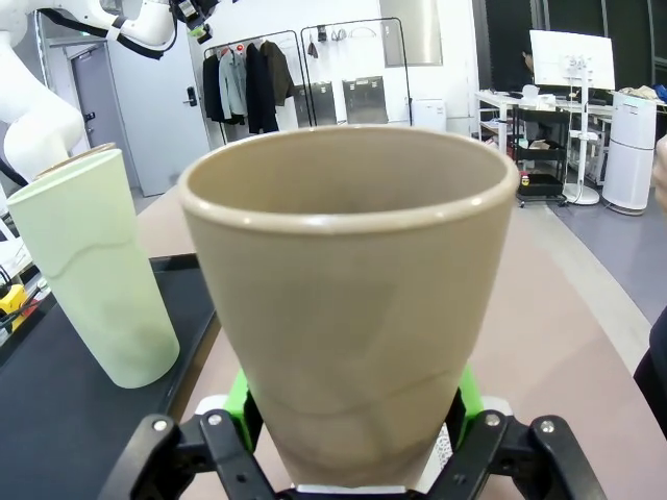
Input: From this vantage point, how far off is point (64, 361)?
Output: 10.7 inches
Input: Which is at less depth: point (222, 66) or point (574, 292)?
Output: Point (574, 292)
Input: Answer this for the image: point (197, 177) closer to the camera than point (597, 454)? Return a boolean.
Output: True
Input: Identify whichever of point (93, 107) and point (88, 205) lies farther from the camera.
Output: Point (93, 107)
